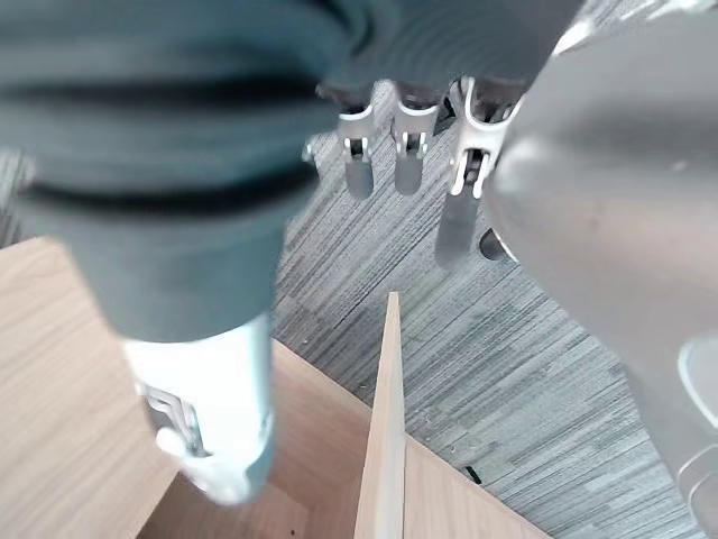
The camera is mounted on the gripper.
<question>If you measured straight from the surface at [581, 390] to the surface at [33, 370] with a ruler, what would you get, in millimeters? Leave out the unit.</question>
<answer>947</answer>
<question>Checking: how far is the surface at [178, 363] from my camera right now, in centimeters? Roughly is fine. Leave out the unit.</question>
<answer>7</answer>
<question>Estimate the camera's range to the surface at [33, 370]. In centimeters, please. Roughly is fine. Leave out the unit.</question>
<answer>44</answer>
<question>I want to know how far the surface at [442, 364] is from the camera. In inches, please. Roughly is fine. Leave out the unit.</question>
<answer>30</answer>
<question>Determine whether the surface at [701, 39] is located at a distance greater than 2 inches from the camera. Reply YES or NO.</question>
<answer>YES</answer>
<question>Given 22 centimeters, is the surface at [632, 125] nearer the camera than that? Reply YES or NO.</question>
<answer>YES</answer>
